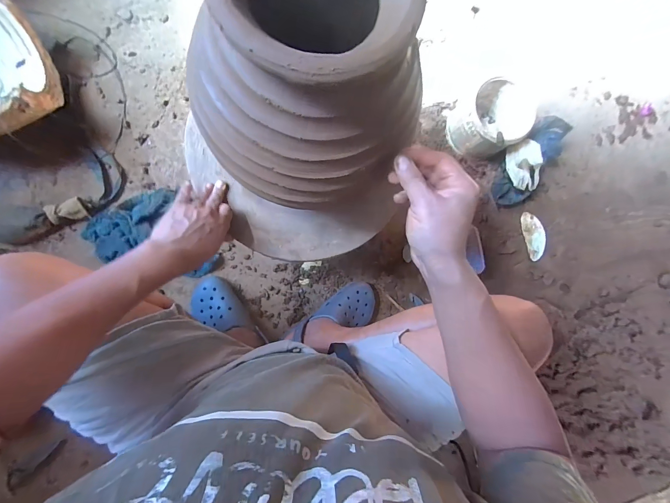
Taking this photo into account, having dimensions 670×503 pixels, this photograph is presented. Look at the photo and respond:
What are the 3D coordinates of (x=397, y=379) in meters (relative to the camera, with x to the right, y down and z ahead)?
(0.099, 0.203, 0.483)

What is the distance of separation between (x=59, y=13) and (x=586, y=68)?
5.710ft

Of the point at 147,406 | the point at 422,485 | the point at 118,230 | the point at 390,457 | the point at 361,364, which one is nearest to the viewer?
the point at 422,485

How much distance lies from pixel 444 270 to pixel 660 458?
0.855 meters

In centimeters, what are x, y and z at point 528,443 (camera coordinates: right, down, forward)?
(20.0, 19.9, 31.5)

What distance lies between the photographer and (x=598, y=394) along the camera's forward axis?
701mm

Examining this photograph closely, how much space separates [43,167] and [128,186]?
0.183 m

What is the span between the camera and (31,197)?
716 mm

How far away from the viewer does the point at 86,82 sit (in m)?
0.747

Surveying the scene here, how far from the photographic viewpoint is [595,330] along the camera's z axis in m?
0.769

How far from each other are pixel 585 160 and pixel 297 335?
0.988 meters

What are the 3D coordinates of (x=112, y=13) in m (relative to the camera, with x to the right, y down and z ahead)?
(-0.566, -0.605, 0.773)

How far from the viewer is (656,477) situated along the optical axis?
0.710 metres

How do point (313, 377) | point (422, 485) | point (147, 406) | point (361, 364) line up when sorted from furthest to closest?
1. point (361, 364)
2. point (147, 406)
3. point (313, 377)
4. point (422, 485)

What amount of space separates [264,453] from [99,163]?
2.672 feet

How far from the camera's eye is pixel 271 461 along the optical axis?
223 mm

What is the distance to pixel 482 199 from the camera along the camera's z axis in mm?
880

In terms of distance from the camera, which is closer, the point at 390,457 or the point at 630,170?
the point at 390,457

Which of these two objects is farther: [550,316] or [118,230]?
[550,316]

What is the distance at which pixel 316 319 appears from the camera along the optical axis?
0.697m

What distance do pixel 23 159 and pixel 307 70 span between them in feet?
2.783

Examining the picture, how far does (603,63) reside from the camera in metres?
1.195

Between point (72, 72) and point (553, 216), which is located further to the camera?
point (553, 216)
